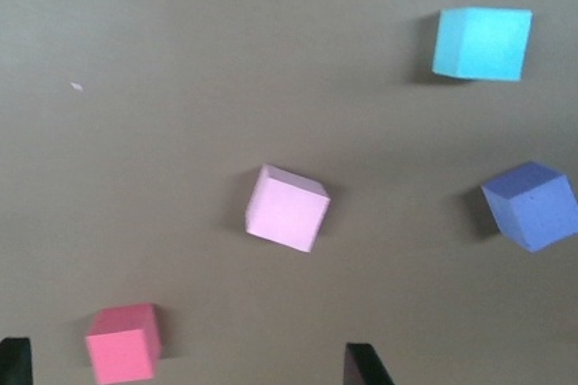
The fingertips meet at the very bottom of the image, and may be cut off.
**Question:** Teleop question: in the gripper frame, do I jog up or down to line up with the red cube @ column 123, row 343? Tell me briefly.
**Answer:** It's down.

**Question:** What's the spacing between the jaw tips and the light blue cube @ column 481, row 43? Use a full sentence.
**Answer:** From the fingertips, the distance to the light blue cube @ column 481, row 43 comes to 42.8 centimeters.

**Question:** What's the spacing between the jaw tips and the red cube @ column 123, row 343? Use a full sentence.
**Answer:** From the fingertips, the distance to the red cube @ column 123, row 343 comes to 42.0 centimeters.

